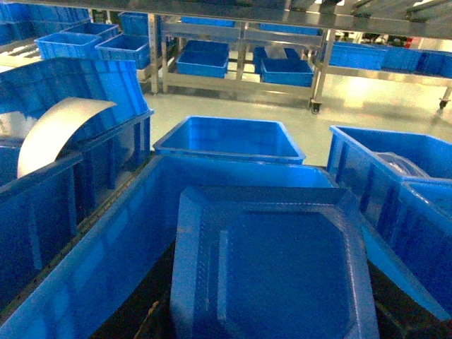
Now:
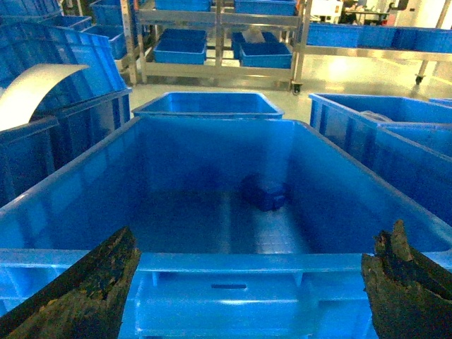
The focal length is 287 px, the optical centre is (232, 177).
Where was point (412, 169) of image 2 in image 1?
[437, 239]
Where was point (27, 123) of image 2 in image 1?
[53, 161]
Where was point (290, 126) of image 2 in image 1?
[311, 175]
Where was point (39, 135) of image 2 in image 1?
[64, 173]
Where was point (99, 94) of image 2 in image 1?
[122, 120]
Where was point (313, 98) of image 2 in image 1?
[334, 132]
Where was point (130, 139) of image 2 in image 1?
[151, 183]
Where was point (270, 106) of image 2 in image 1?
[292, 146]
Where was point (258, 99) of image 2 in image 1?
[278, 129]
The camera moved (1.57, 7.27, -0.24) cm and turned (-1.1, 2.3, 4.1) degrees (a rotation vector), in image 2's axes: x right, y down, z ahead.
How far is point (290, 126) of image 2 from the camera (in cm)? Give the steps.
In image 1: (311, 175)
Lens distortion: small
Corrected for the turn = (311, 175) rotated by (1.1, -2.3, -4.1) degrees = (298, 164)
Shift in y = 164 - 126 = 38 px
Pixels from centre = 164 - 177 = -13 px
Depth = (focal length * move down - pixels from centre * move ahead) / shift = (287 * 7.27 - (-13) * (-0.24)) / 38 = (2086.49 - 3.12) / 38 = 2083.37 / 38 = 54.8 cm
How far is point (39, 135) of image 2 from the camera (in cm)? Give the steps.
In image 1: (64, 173)
Lens distortion: small
Corrected for the turn = (64, 173) rotated by (1.1, -2.3, -4.1) degrees = (48, 180)
Shift in y = 180 - 135 = 45 px
Pixels from centre = 180 - 177 = 3 px
Depth = (focal length * move down - pixels from centre * move ahead) / shift = (287 * 7.27 - 3 * (-0.24)) / 45 = (2086.49 - (-0.72)) / 45 = 2087.21 / 45 = 46.4 cm
